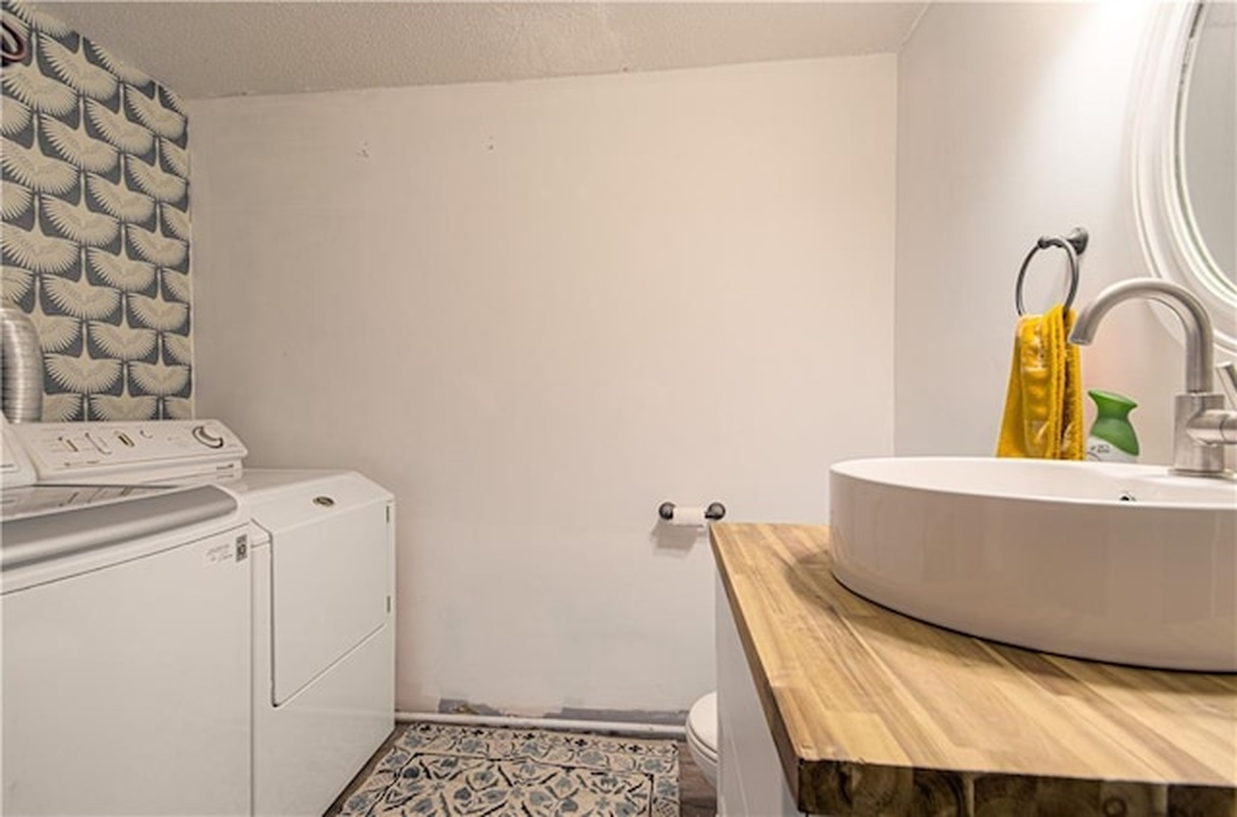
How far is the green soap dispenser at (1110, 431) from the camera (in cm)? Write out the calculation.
Edges: (1112, 392), (1112, 462)
Actual size ≈ 10.6 cm
Size in pixels = 462 - 392 = 70 px
Focal length ≈ 540 px
Depth = focal length · actual size / size in pixels = 540 · 10.6 / 70 = 81.8 cm
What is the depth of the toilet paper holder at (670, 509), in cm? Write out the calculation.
Edges: (657, 511), (727, 511)
Actual size ≈ 22.5 cm
Size in pixels = 727 - 657 = 70 px
Depth = focal length · actual size / size in pixels = 540 · 22.5 / 70 = 173.6 cm
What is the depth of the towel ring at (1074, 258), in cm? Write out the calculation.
Edges: (1086, 230), (1017, 315)
Actual size ≈ 19.6 cm
Size in pixels = √((1086 - 1017)² + (315 - 230)²) = 109 px
Depth = focal length · actual size / size in pixels = 540 · 19.6 / 109 = 97.1 cm
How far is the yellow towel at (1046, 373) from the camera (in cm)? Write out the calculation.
Edges: (1060, 304), (1060, 460)
Actual size ≈ 26.7 cm
Size in pixels = 460 - 304 = 156 px
Depth = focal length · actual size / size in pixels = 540 · 26.7 / 156 = 92.4 cm
